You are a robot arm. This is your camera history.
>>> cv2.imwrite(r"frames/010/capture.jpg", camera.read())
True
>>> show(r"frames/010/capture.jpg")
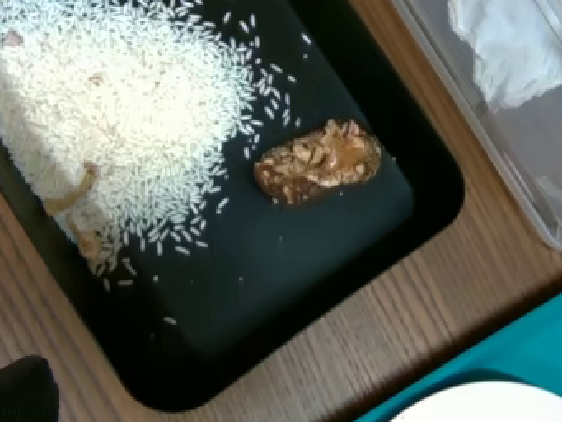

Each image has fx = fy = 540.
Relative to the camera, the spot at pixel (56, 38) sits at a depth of 0.28 meters.
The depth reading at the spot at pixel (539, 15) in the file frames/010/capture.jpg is 0.25 meters.
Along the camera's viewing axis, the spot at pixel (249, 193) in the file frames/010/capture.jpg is 0.28 meters out.
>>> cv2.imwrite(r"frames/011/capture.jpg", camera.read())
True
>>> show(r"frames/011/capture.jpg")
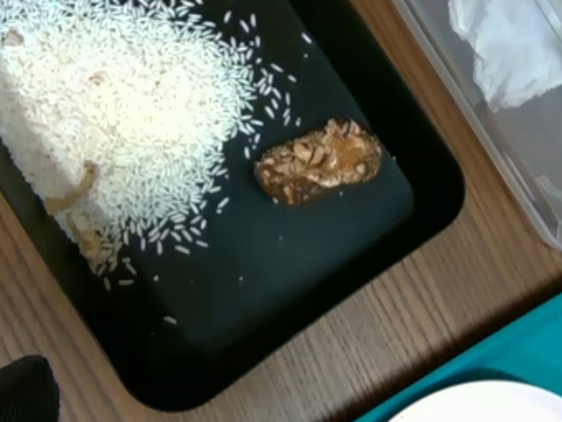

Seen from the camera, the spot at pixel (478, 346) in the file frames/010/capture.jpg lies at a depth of 0.28 meters.
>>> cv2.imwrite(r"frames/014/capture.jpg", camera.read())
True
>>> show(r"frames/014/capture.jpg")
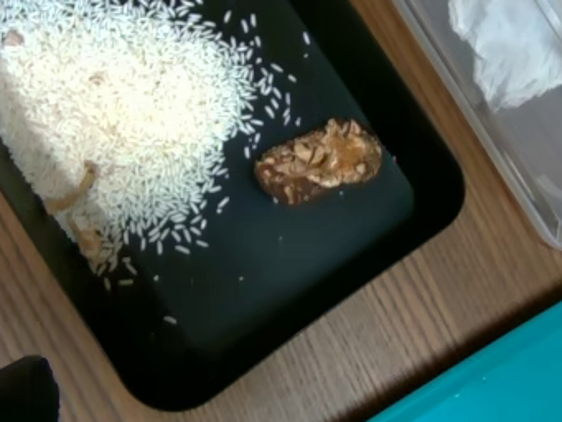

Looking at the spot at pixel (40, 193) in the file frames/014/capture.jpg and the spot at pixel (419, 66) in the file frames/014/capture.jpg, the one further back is the spot at pixel (419, 66) in the file frames/014/capture.jpg.
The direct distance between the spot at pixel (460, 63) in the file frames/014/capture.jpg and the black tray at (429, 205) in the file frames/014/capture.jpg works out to 0.09 meters.
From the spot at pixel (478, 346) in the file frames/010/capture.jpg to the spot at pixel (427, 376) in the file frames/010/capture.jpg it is 0.03 meters.
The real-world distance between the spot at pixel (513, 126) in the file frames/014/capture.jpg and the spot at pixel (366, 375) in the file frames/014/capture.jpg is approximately 0.16 meters.
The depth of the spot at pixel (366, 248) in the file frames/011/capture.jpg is 0.29 meters.
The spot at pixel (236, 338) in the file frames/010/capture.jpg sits 0.27 meters from the camera.
